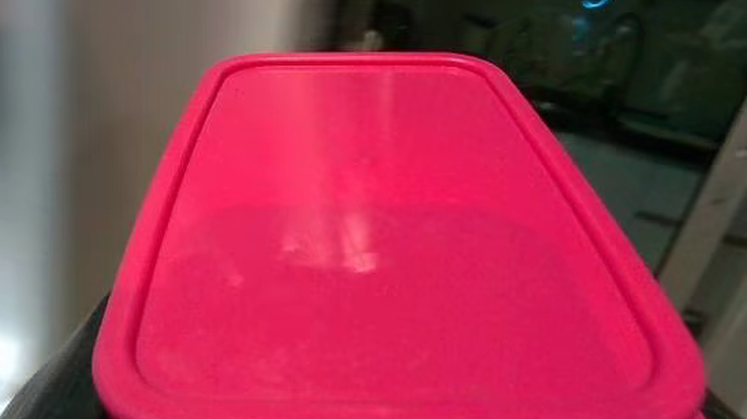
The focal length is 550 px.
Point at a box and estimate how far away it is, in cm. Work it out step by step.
Pixel: (400, 272)
Edges: (116, 279), (654, 279)
Apparent size = 654 - 116 = 538 px
Actual size ≈ 6.0 cm
Depth = focal length × actual size / apparent size = 550 × 6.0 / 538 = 6.1 cm
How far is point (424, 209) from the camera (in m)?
0.07
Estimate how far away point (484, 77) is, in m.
0.10
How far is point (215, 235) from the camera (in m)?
0.07
